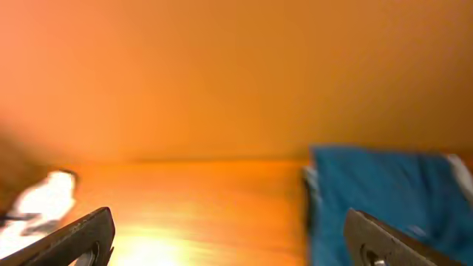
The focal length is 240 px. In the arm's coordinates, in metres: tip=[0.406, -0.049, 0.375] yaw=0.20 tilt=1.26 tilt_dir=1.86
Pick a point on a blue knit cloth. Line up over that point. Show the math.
Blue knit cloth: pixel (397, 185)
Where the gripper would land: below the image
Offset right in the image ≈ 0.185 m
Offset up in the image ≈ 0.173 m
Image right, in the arm's axes = (cos(yaw), sin(yaw)) = (cos(0.20), sin(0.20)) = (0.980, 0.199)
Image up, in the arm's axes = (-sin(yaw), cos(yaw)) = (-0.199, 0.980)
Move = offset right * image right + offset up * image up = 0.185 * (0.980, 0.199) + 0.173 * (-0.199, 0.980) = (0.147, 0.206) m
Goal = tip + move = (0.406, -0.049) + (0.147, 0.206) = (0.553, 0.157) m
Length of the move = sqrt(0.147^2 + 0.206^2) = 0.253 m
Lined up to begin with (within 0.02 m)? 0.253 >= 0.02, so no
